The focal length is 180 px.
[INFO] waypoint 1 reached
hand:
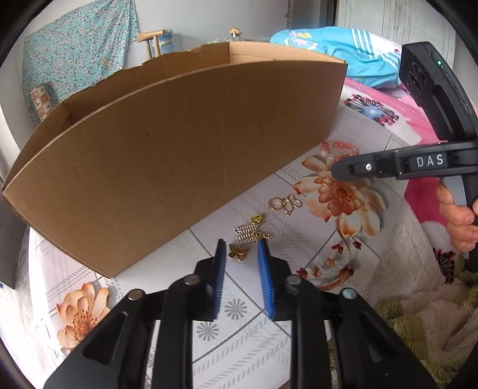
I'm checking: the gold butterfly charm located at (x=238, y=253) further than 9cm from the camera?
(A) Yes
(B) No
(A)
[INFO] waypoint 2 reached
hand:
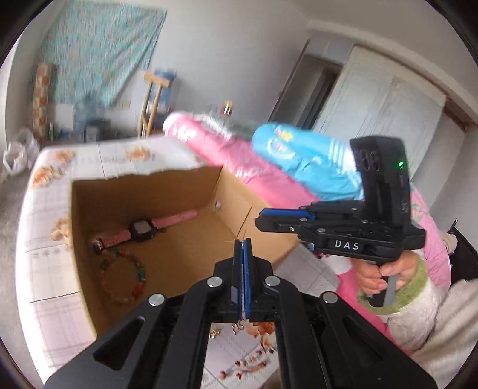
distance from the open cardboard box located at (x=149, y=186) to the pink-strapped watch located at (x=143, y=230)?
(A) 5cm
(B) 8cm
(B)
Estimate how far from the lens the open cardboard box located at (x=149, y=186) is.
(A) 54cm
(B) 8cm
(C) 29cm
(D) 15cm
(C)
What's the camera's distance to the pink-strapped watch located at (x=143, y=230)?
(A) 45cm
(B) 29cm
(B)
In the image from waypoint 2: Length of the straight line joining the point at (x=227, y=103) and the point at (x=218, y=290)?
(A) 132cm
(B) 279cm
(A)
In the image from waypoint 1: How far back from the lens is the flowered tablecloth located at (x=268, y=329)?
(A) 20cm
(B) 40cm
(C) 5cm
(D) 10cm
(D)
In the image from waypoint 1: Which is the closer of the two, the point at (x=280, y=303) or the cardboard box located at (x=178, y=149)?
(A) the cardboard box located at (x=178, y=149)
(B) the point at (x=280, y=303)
(B)
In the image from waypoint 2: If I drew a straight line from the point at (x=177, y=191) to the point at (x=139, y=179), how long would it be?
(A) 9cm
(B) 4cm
(A)
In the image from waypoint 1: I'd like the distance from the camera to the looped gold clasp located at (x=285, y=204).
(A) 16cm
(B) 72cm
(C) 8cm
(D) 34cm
(A)
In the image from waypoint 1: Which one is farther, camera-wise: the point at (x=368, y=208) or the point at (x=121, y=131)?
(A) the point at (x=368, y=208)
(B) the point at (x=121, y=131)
(A)
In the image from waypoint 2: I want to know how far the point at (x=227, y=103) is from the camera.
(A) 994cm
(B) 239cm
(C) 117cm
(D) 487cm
(C)
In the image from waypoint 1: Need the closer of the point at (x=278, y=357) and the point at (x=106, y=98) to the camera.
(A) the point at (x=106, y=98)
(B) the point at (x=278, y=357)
(B)
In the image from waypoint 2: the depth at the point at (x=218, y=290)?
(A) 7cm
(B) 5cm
(A)
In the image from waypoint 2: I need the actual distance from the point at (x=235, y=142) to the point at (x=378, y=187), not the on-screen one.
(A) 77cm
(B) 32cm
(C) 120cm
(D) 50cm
(A)
